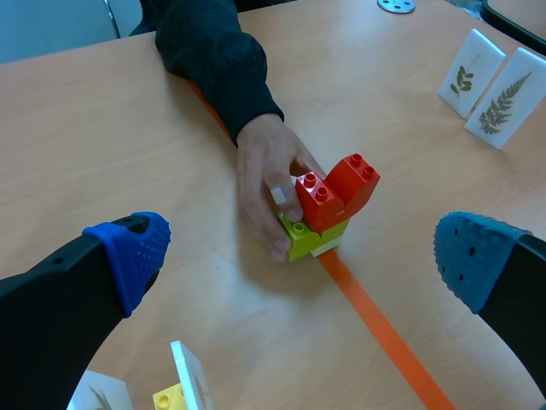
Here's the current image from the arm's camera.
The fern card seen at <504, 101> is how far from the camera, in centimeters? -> I'd say 40.9 cm.
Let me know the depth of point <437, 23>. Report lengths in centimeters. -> About 61.8 cm.
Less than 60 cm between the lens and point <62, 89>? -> Yes.
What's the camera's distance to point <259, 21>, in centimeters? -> That's 58.3 cm.
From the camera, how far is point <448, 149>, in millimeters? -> Looks like 433 mm.
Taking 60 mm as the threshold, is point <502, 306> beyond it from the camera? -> Yes.
